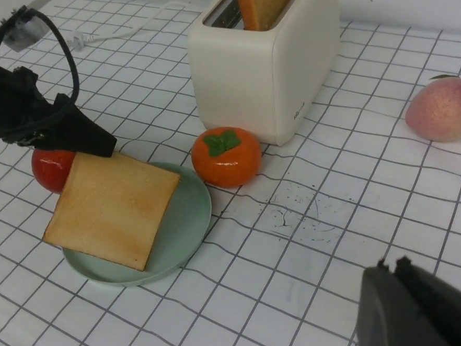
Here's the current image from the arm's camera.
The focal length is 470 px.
Centring the toast seen at (118, 192) horizontally in the photo means moving it to the right.
Measured along the camera's axes, the move that sends the pale green plate seen at (185, 222) to where the orange persimmon seen at (227, 147) is comes to 5.0 cm to the right, 8.9 cm up and 0.1 cm back.
Sliding the pale green plate seen at (185, 222) over to the toaster seen at (260, 70) would move it in the image in this vertical direction: up.
The position of the toast seen at (118, 192), relative to the toaster seen at (260, 70) in the camera's left/right, up/down and forward/back directions, is 15.5 cm to the left, 13.6 cm down and 1.5 cm back.
The toaster seen at (260, 70) is placed, relative to the peach seen at (445, 111), to the left in this shot.
Vertical direction of the peach seen at (445, 111) from the pale green plate seen at (185, 222) in the frame: up
